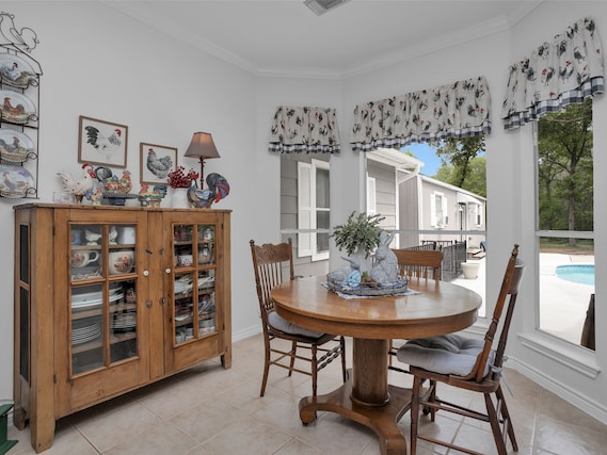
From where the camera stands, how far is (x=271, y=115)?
12.8 ft

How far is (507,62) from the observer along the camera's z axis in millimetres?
2949

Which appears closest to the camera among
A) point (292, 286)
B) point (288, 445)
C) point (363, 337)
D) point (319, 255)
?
point (363, 337)

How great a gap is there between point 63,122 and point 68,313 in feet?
4.22

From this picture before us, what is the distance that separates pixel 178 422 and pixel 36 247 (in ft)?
4.24

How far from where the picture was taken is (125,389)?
7.45ft

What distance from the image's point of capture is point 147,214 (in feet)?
7.89

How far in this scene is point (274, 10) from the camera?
284cm

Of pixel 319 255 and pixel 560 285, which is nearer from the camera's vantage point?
pixel 560 285

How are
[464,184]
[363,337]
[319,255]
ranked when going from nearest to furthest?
[363,337] < [464,184] < [319,255]

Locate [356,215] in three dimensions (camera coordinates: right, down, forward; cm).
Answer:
(59, -13, 388)

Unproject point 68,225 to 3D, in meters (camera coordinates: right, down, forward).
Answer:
(-1.33, -0.01, 2.04)

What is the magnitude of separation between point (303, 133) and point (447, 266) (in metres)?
2.05

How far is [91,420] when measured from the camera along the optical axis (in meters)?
2.18

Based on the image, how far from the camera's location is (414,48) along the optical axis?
3.41 metres

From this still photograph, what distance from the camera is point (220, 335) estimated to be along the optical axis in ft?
9.37

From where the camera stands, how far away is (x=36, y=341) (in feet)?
6.29

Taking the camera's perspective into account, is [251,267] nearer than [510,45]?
No

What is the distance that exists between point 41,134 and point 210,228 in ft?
4.05

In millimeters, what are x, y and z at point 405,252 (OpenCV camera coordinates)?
(772, 185, 2649)

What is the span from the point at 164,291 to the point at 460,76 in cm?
310

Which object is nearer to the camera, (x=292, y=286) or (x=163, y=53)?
(x=292, y=286)

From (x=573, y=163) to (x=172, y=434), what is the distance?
3.18 m
